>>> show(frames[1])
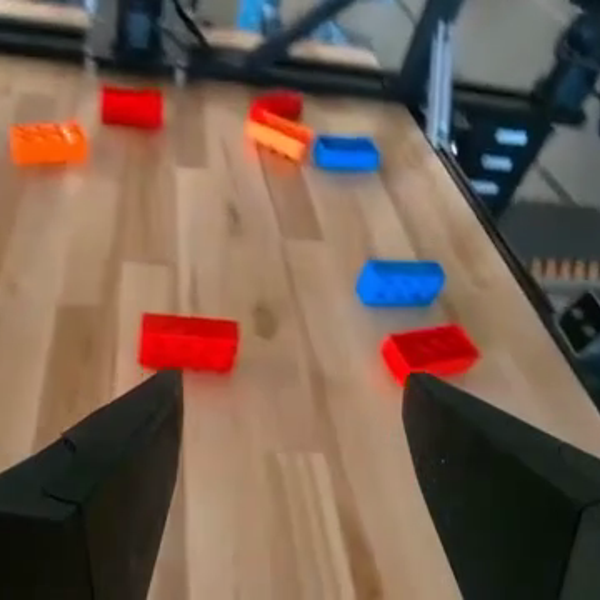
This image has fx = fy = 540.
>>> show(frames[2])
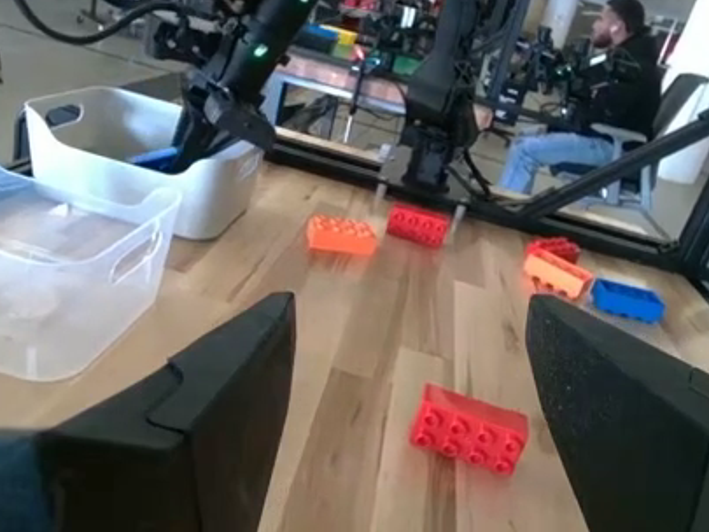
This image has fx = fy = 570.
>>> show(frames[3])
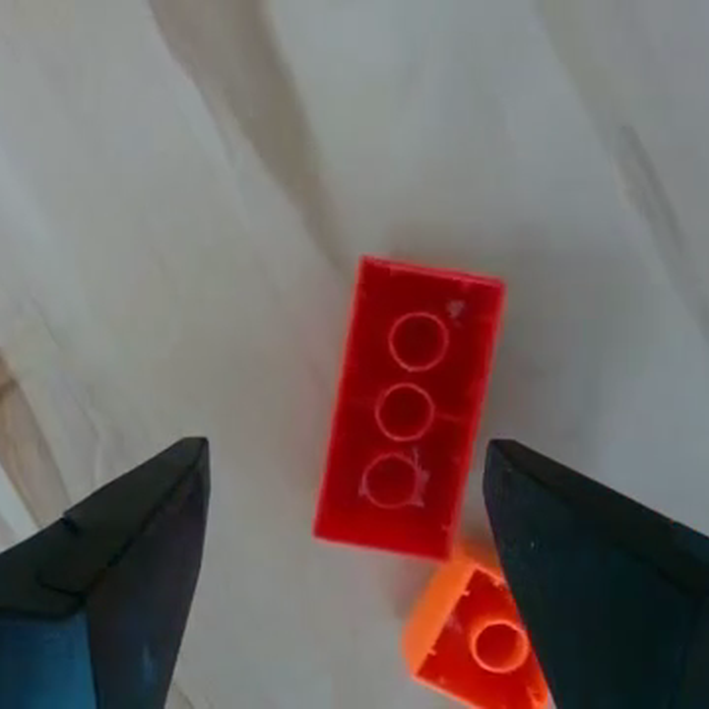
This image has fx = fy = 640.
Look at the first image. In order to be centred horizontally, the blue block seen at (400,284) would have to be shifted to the left.
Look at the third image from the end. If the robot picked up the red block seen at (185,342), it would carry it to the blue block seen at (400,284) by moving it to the right in the frame.
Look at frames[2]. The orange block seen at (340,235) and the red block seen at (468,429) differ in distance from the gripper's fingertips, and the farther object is the orange block.
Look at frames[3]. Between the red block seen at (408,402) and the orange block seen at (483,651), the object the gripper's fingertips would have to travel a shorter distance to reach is the red block.
